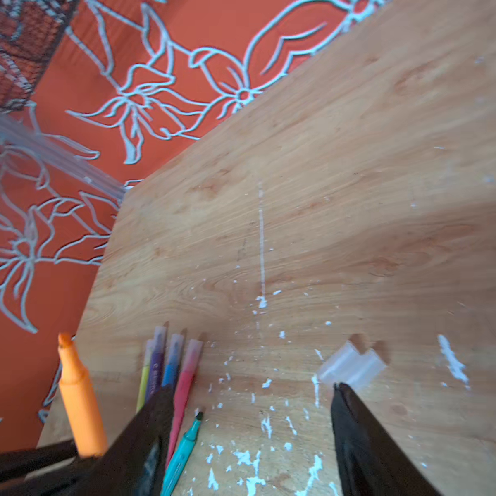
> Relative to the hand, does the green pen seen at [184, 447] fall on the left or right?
Hmm, left.
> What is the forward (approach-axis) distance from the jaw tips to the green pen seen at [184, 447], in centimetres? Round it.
Something like 11 centimeters.
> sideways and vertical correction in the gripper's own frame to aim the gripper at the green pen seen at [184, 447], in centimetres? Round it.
Go 7 centimeters to the left and 22 centimeters down.
